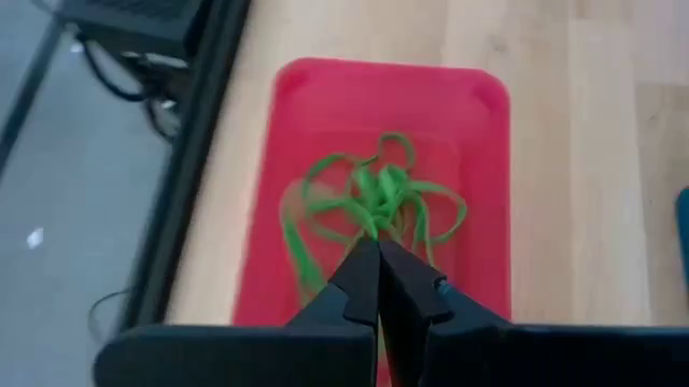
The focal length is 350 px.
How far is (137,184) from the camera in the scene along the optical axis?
114.9cm

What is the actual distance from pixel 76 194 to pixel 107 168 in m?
0.125

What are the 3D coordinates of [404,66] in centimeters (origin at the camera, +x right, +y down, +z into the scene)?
(3.1, -7.2, 19.1)

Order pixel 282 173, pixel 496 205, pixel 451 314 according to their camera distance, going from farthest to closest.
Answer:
pixel 282 173 → pixel 496 205 → pixel 451 314

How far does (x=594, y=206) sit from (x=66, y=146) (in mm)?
1512

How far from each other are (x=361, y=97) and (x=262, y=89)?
0.090 meters

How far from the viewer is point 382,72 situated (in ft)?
0.636

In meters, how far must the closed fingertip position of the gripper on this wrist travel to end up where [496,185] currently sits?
0.105

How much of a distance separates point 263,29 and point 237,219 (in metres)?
0.156

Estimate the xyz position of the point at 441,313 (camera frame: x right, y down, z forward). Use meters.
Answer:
(0.017, 0.020, 0.061)

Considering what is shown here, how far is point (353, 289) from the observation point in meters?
0.070

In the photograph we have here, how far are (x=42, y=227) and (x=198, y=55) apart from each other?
1256mm

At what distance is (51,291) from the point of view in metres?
1.065

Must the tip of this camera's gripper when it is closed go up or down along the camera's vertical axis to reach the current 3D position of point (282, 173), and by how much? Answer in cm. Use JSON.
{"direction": "up", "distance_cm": 3.4}

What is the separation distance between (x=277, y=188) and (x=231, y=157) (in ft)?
0.207

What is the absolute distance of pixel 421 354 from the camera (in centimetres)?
6.4

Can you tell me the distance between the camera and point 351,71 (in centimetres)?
19.4

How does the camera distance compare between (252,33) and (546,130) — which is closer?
(546,130)

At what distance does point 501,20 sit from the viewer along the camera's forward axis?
0.897ft

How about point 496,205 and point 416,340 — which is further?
point 496,205

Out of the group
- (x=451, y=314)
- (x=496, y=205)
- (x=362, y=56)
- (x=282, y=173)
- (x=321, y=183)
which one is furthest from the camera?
(x=362, y=56)

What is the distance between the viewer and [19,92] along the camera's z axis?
1.273 metres

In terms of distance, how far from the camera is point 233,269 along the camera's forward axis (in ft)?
0.753

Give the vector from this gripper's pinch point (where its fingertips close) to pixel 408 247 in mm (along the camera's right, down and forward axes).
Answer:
(29, 13, 112)

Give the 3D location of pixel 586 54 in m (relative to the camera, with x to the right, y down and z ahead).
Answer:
(0.181, -0.109, 0.262)

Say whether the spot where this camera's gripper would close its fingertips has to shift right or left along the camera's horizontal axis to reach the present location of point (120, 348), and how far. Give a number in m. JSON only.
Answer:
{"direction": "left", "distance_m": 0.033}

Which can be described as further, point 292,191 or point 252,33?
point 252,33
